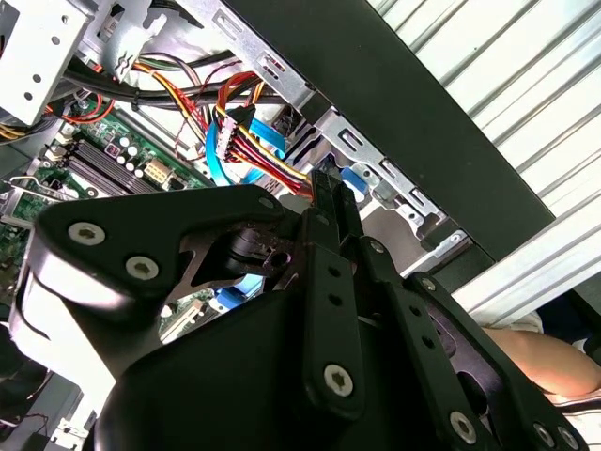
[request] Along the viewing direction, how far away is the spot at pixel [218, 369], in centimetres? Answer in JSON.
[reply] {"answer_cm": 6.6}
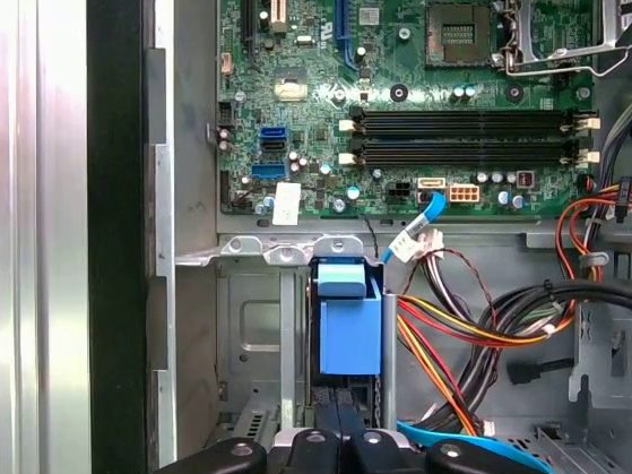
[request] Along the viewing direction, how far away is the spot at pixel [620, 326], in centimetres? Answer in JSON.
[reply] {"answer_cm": 25.3}
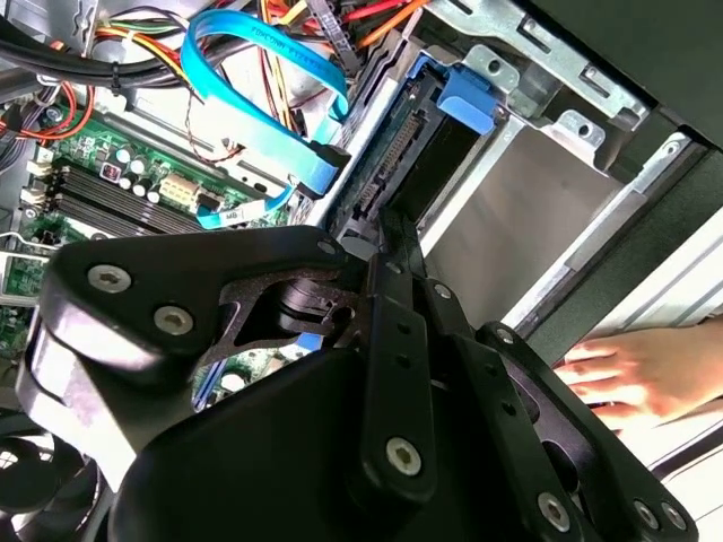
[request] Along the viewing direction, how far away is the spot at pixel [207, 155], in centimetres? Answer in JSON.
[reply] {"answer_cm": 28.3}
